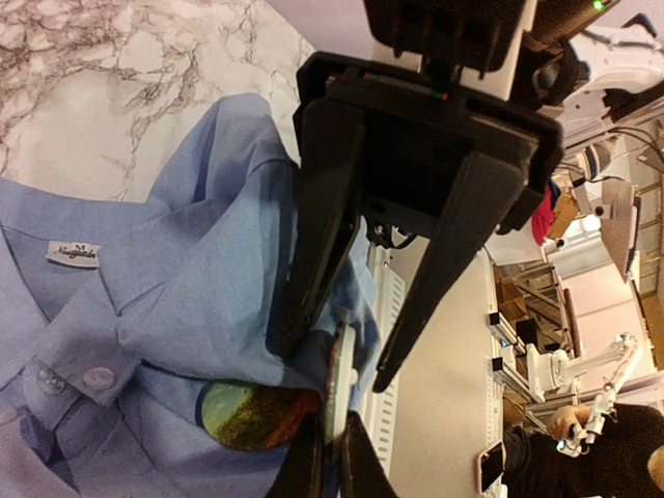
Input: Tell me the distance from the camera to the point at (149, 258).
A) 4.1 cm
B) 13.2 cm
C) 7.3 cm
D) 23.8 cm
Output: B
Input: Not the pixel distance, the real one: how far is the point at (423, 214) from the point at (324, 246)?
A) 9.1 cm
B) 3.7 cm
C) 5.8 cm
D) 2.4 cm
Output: C
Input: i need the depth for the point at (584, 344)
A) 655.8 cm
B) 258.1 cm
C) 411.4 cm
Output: B
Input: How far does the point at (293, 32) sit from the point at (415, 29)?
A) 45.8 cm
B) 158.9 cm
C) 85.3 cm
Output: A
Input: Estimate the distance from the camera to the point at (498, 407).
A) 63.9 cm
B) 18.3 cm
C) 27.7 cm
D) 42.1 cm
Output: A
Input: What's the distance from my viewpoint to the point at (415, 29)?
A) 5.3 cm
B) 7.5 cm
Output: B
